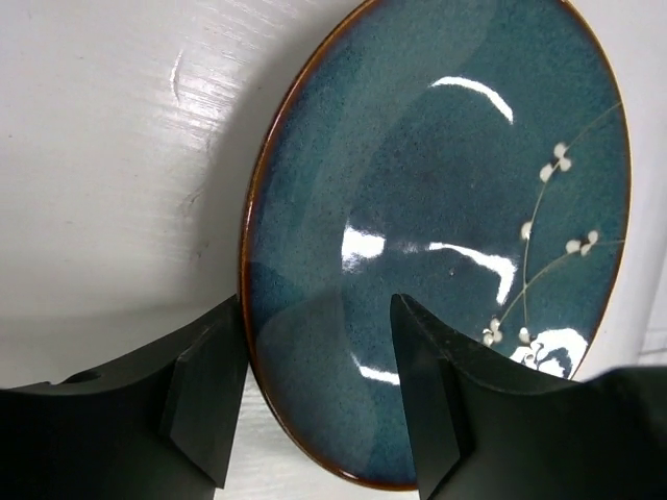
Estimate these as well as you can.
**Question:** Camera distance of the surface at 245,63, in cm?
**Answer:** Roughly 13.3 cm.

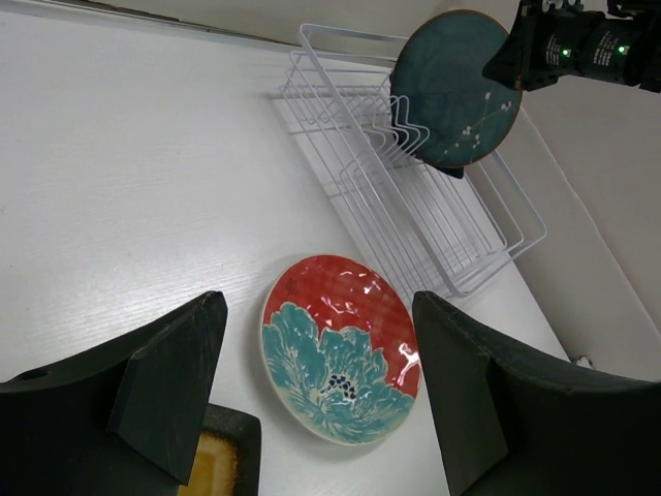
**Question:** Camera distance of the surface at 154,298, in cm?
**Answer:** Roughly 38.2 cm.

